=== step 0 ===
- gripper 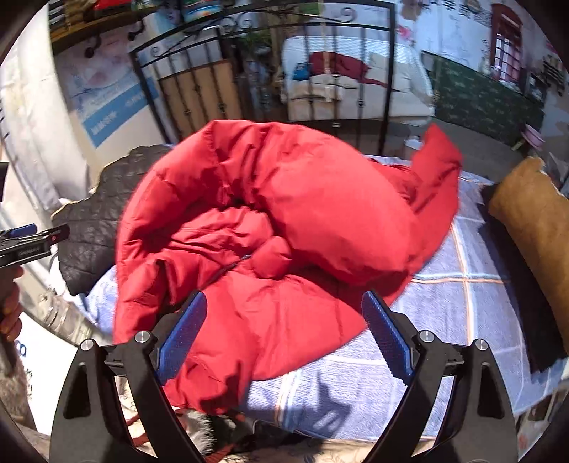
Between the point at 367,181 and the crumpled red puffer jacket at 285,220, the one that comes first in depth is the point at 367,181.
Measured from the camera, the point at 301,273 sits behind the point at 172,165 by 0.09 metres.
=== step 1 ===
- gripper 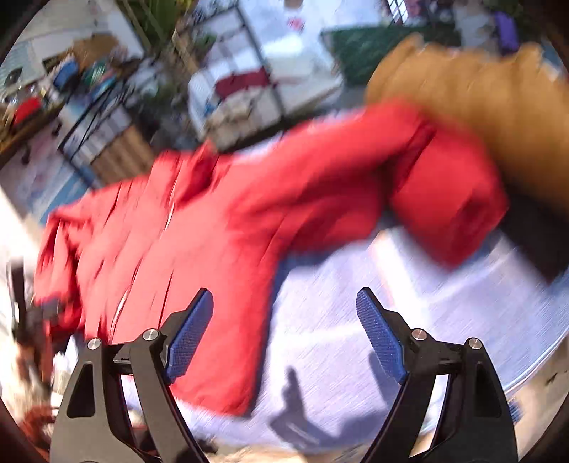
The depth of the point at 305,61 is 1.45 metres.
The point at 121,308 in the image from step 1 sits 0.28 metres from the camera.
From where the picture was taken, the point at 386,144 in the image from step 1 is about 0.21 metres away.
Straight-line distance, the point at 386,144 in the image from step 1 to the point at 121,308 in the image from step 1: 0.46 metres.
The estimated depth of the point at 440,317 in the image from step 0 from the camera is 0.29 metres.
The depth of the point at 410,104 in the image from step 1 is 0.21 metres.
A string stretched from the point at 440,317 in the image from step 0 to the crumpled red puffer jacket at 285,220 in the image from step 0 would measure 0.32 metres.
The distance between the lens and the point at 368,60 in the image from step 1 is 1.69 metres.
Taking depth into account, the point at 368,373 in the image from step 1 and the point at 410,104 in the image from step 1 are 0.32 metres apart.
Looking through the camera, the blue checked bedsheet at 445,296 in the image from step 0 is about 0.31 metres away.
